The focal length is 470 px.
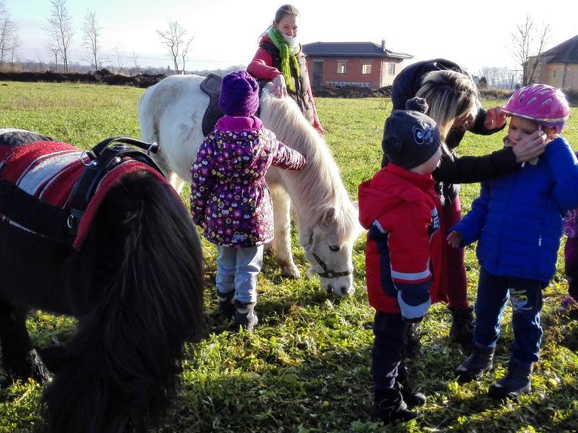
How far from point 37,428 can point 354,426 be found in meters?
1.57

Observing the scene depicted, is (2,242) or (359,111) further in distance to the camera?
(359,111)

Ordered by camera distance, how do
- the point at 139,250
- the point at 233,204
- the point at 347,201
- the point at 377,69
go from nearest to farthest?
the point at 139,250 → the point at 233,204 → the point at 347,201 → the point at 377,69

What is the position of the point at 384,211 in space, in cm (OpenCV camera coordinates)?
(46, -2, 231)

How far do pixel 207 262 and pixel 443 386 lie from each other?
110 inches

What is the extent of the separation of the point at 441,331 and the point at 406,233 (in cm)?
168

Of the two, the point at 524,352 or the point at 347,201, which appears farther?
the point at 347,201

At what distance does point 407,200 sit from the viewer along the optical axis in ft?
7.44

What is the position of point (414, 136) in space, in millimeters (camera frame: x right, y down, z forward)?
(601, -382, 2275)

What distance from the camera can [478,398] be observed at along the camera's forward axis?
2.84 metres

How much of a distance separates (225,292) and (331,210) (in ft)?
3.53

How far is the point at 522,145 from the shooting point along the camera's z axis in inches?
98.4

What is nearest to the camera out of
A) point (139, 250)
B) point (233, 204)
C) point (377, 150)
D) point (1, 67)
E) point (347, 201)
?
point (139, 250)

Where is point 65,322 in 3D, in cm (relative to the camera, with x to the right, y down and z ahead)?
(-181, 86, 382)

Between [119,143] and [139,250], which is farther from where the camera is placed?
[119,143]

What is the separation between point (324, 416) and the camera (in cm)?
270

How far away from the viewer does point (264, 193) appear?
3.49 meters

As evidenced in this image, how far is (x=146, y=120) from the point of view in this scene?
5910 mm

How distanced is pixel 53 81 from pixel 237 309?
136 feet

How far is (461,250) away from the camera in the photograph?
3.32m

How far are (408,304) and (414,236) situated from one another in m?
0.33

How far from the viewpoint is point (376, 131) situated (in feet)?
49.6

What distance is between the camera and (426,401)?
2796mm
